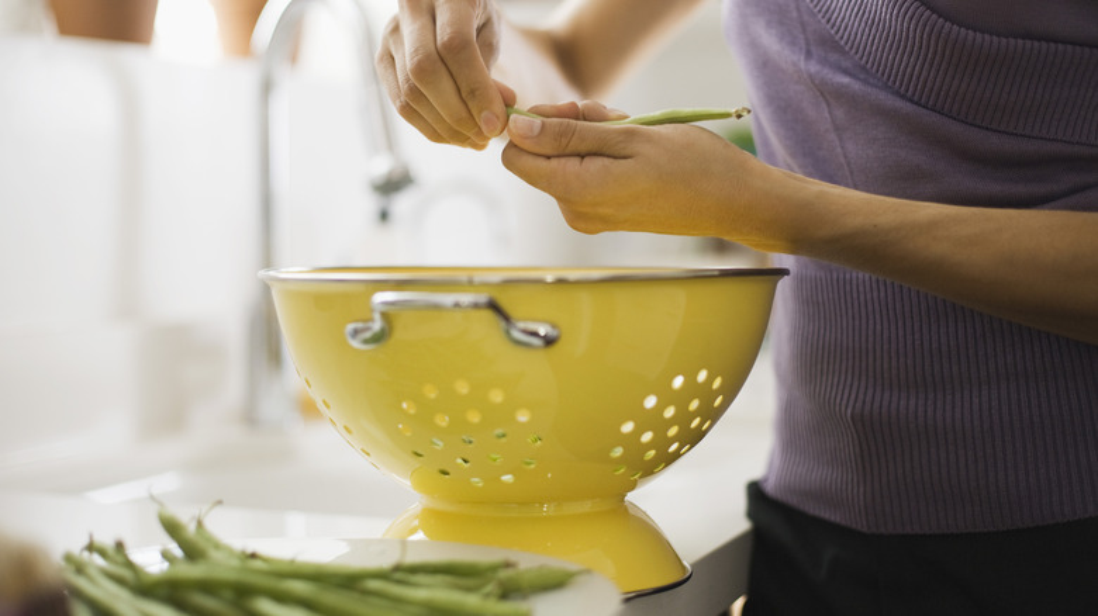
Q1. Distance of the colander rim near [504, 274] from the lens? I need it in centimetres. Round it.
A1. 76 cm.

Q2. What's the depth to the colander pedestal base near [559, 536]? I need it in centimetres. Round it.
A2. 81 cm.

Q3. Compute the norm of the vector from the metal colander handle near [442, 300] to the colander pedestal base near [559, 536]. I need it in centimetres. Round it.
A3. 16 cm.

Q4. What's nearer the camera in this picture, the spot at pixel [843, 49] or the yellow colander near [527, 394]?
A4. The yellow colander near [527, 394].

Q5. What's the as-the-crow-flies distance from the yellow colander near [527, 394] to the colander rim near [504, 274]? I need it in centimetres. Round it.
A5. 6 cm.

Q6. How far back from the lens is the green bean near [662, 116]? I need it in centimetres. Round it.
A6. 88 cm.

